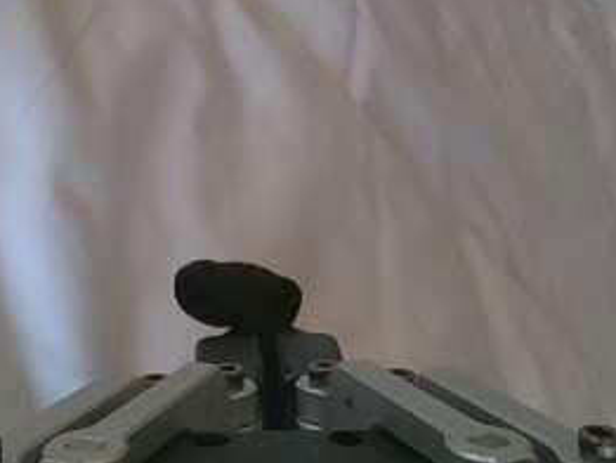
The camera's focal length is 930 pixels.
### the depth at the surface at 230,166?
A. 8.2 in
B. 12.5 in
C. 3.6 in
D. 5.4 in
B

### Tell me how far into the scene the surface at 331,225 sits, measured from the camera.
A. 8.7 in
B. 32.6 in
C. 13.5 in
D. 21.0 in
C

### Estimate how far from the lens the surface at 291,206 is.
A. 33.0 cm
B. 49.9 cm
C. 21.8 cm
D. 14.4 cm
A

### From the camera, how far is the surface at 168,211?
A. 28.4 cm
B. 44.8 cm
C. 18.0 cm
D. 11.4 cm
A

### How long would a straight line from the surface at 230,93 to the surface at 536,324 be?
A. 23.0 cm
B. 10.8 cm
A

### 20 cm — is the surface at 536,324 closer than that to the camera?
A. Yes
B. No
B

